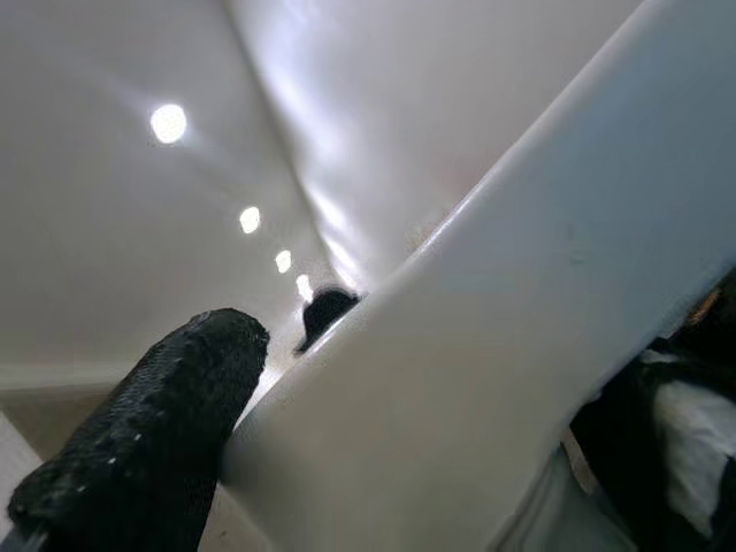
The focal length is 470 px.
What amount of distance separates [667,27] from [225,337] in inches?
3.18

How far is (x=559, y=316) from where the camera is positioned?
0.067 meters

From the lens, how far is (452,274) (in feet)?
0.230

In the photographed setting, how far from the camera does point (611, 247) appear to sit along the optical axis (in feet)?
0.213

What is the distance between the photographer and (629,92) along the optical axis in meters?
0.065

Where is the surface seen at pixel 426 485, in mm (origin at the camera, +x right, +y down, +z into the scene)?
(8, 31, 71)

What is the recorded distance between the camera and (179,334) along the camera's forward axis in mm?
77

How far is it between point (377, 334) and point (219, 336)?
0.026 meters

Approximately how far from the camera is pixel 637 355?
0.211ft

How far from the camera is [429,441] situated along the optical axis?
0.071 m

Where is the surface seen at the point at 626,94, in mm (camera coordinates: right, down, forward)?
(36, -26, 65)

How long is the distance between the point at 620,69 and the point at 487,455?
2.33 inches

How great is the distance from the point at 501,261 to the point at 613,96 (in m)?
0.028

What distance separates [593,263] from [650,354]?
0.014 m

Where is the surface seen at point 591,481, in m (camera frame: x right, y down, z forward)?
(0.035, 0.032, 0.074)

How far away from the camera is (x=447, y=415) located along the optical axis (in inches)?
2.77

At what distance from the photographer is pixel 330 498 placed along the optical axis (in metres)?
0.073
